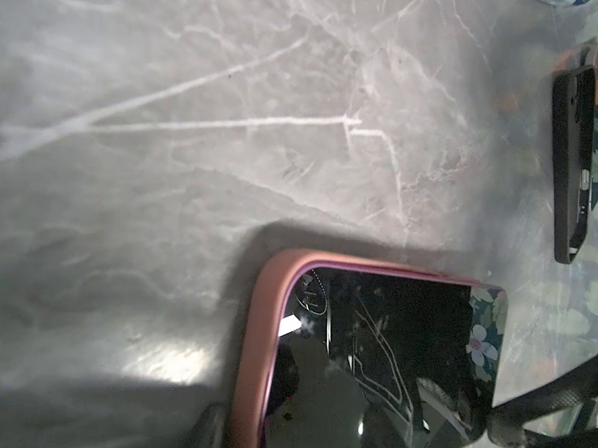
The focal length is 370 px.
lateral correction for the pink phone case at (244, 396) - Left by 0.012 meters.
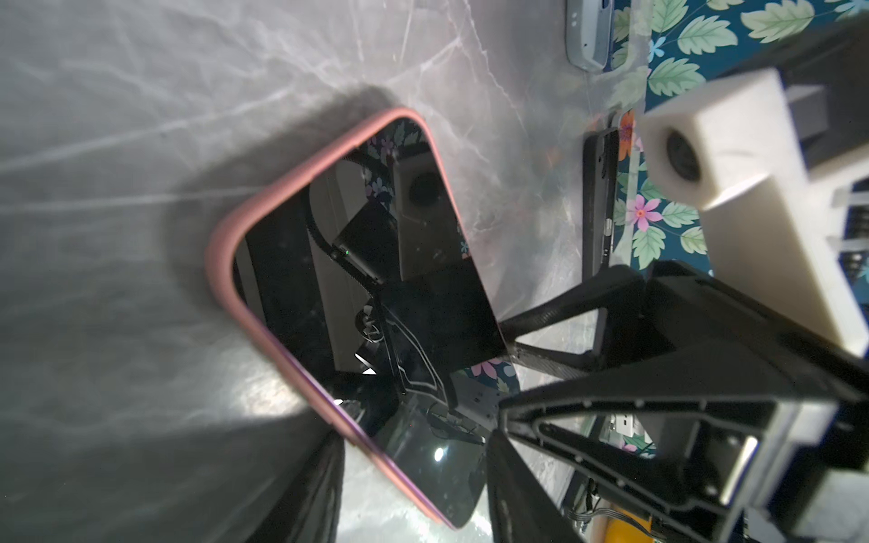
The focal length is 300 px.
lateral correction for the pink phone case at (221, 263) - Left by 0.041 meters.
